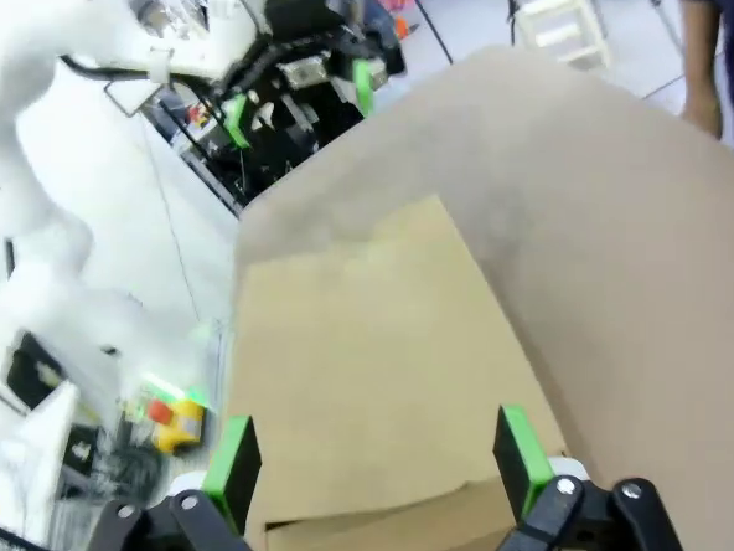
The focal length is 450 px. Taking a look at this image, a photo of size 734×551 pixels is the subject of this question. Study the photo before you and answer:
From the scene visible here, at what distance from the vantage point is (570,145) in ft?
1.45

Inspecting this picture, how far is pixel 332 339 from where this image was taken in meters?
0.30

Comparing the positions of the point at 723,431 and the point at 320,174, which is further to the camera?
the point at 320,174

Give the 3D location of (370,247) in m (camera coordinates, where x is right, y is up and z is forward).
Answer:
(0.003, 0.023, 0.367)

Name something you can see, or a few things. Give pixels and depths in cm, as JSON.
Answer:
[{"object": "box lid", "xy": [368, 369], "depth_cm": 27.1}]

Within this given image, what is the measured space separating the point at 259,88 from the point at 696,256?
0.36 meters

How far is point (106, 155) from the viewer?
4.539 feet

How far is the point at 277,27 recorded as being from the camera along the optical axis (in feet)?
1.07

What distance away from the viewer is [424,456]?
0.700ft

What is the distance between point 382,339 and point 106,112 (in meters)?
1.52

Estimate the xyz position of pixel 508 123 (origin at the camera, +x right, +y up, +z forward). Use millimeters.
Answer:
(180, 195, 534)

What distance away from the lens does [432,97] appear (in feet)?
2.34

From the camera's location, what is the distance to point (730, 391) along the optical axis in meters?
0.21

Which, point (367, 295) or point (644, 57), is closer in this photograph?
point (367, 295)

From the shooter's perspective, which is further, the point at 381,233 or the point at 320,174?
the point at 320,174

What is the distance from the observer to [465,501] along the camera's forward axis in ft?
0.69

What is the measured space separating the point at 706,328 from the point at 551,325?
0.12 meters

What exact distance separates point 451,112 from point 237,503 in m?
0.63
